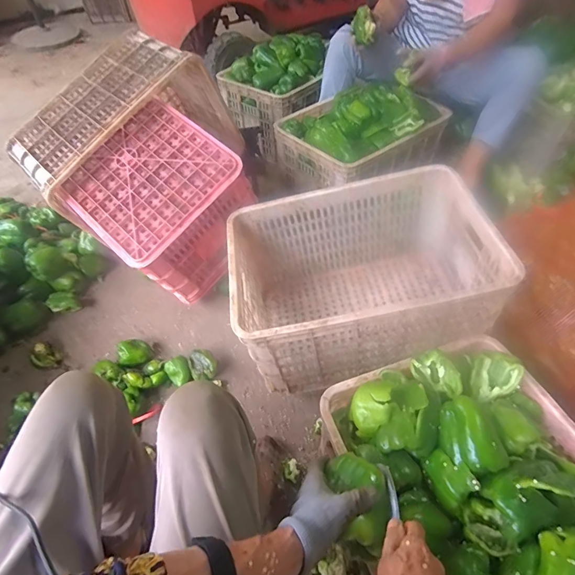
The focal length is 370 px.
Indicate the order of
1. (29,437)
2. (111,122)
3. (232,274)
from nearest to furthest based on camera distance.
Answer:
(29,437) < (232,274) < (111,122)

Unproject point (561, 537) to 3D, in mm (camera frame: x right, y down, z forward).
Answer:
(336, 306, 456)

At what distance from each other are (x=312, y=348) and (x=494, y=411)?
32.3 cm

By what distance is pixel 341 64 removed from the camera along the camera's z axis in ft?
4.714

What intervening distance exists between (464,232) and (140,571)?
79.7 centimetres

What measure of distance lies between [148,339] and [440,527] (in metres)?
0.875

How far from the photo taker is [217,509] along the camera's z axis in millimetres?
383

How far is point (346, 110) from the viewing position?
129.9 cm

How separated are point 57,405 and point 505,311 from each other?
0.918 m

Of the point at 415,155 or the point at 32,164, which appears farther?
the point at 415,155

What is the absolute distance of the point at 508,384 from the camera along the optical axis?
2.060ft

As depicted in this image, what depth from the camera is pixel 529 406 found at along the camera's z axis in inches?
25.23

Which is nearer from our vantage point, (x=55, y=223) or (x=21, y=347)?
(x=21, y=347)

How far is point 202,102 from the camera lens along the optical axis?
1177 mm

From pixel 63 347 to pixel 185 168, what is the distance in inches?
25.51

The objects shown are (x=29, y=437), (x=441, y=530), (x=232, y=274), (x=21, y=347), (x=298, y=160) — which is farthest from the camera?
(x=298, y=160)

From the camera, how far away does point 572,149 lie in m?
1.479

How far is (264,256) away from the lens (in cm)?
100.1

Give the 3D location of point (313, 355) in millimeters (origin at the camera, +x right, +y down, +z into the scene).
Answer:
(53, 139, 764)

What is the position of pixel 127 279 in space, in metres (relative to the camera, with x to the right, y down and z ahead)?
(-0.535, -0.025, 1.243)

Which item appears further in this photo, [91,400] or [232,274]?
[232,274]

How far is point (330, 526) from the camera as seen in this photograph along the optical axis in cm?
39.7

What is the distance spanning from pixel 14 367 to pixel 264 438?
740 millimetres
